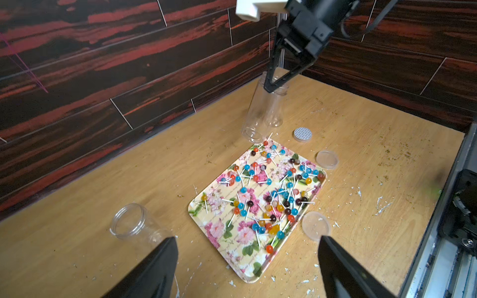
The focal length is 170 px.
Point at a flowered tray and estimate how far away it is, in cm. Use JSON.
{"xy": [234, 240], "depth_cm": 34.6}
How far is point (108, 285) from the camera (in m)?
0.318
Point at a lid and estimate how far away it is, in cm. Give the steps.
Position in the image: (327, 158)
Edge pixels: (315, 159), (338, 160)
Apparent size = sqrt((338 - 315)**2 + (160 - 159)**2) = 23 px
Real size ~ 5.9 cm
Distance = focal length * real size / apparent size = 170 * 5.9 / 23 = 43.6 cm
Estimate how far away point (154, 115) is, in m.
0.578
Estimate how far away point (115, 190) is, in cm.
45.4
